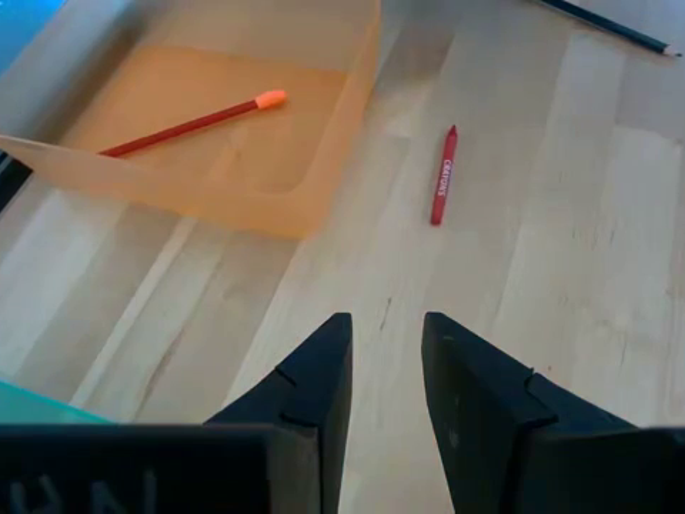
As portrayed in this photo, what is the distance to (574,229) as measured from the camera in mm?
310

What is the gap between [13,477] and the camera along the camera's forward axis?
1.40 inches

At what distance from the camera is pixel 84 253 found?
340mm

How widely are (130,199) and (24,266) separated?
90 millimetres

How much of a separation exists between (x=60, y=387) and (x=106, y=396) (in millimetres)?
33

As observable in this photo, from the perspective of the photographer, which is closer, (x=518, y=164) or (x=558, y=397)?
(x=558, y=397)

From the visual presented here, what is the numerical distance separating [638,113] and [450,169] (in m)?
0.153

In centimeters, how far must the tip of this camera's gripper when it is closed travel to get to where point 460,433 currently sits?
3.3

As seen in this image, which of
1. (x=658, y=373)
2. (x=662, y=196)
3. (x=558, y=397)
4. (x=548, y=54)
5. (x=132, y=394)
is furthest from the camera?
(x=548, y=54)

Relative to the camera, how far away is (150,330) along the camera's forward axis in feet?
1.006

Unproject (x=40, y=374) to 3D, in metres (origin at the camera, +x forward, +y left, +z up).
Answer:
(0.300, 0.197, -0.077)

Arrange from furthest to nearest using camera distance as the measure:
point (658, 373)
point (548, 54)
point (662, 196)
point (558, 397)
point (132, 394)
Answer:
point (548, 54) > point (662, 196) > point (132, 394) > point (658, 373) > point (558, 397)

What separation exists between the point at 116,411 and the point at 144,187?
151 mm

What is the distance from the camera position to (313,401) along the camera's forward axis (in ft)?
0.217

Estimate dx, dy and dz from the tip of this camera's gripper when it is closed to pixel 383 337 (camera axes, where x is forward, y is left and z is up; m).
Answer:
(0.180, -0.015, -0.030)

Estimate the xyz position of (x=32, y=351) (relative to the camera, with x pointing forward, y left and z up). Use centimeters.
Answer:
(30.7, 20.8, -6.4)

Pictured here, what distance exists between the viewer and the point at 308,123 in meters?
0.377

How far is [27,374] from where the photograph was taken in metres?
0.300

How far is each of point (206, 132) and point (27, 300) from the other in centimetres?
18.3

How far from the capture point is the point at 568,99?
0.362 m

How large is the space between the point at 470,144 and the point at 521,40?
0.125 meters

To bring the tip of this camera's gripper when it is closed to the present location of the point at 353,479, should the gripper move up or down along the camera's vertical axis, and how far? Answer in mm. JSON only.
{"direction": "down", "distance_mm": 103}

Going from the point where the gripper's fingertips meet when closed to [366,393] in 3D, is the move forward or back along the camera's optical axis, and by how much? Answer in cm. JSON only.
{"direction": "forward", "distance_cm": 16.5}

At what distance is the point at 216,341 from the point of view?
0.299 m

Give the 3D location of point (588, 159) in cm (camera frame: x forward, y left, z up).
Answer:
(33.5, -17.9, 7.1)

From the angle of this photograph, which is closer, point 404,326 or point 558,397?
point 558,397
